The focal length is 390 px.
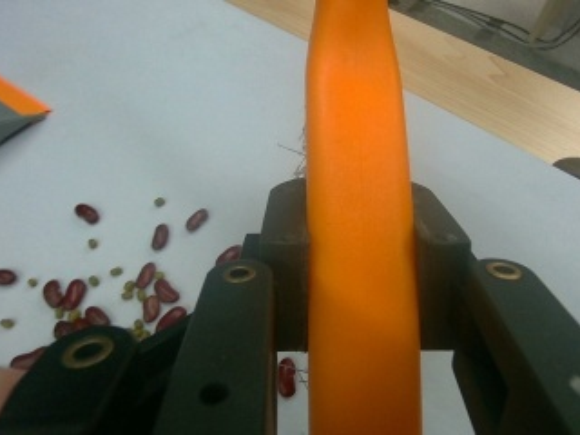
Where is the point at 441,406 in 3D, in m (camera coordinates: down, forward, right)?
(0.084, 0.169, 0.067)

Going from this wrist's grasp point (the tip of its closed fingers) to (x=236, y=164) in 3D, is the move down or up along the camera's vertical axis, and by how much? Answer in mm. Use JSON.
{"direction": "up", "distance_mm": 41}

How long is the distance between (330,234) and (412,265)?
18mm

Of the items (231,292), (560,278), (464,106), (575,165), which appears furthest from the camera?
(464,106)

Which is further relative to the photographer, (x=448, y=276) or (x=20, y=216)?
(x=20, y=216)

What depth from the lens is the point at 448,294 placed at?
0.078 meters

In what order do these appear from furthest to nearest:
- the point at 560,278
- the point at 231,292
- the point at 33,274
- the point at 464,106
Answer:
the point at 464,106 > the point at 33,274 > the point at 560,278 > the point at 231,292

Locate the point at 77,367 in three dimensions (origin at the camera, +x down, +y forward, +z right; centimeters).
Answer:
(2.2, 5.9, -3.1)

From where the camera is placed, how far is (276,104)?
266 millimetres

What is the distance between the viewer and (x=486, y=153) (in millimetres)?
236

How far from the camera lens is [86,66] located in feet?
0.970

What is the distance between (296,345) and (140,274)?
150 millimetres

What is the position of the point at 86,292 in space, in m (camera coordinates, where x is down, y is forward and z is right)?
(0.038, 0.208, -0.104)

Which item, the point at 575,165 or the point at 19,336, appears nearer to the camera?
the point at 19,336

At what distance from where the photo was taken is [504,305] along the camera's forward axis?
2.44 inches

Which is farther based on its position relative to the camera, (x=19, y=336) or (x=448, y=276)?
(x=19, y=336)

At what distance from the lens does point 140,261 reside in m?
0.214

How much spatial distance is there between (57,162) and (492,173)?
266 mm

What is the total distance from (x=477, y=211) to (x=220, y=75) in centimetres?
19.5

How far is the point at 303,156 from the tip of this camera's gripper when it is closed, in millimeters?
139

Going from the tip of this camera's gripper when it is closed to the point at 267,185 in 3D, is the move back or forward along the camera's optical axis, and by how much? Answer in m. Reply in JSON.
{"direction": "forward", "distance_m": 0.122}

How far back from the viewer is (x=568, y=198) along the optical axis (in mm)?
217

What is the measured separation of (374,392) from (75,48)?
33.4cm

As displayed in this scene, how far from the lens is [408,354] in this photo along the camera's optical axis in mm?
75

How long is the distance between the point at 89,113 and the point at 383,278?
0.853 feet

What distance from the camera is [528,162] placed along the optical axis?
0.231m

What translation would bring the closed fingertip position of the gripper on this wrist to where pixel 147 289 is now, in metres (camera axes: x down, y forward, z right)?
(0.028, 0.094, -0.089)
